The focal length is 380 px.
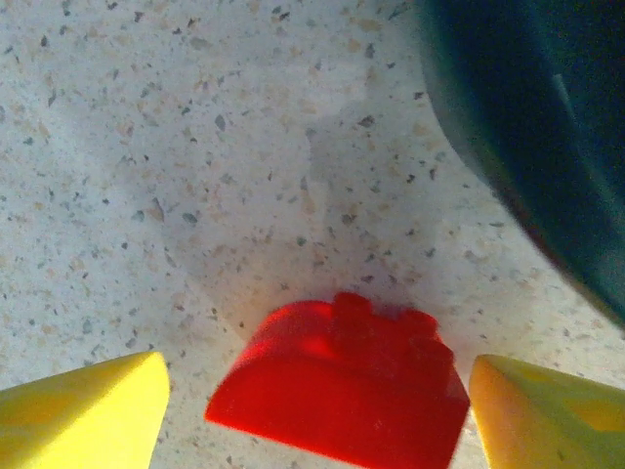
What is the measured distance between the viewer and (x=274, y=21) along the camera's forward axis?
0.09 m

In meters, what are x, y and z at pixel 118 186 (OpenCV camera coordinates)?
(-0.052, -0.013, 0.101)

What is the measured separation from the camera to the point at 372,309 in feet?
0.32

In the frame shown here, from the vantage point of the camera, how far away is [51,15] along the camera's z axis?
0.10m

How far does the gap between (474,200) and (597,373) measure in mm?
54

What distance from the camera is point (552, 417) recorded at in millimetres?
62

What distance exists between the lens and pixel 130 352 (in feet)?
0.36

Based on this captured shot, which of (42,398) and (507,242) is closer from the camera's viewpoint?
(42,398)

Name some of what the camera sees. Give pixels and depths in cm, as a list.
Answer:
- red brick (337,385): 6.9 cm

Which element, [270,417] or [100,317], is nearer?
[270,417]

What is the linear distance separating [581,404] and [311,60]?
0.09 metres

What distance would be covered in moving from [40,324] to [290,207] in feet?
0.28

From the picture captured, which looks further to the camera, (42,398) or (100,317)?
(100,317)

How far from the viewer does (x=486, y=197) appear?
3.52 inches

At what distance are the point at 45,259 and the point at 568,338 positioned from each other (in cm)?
14.2

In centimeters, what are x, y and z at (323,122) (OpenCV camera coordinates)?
(0.3, -2.7, 9.1)

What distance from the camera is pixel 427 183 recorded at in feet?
0.30

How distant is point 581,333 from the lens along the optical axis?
3.63 inches
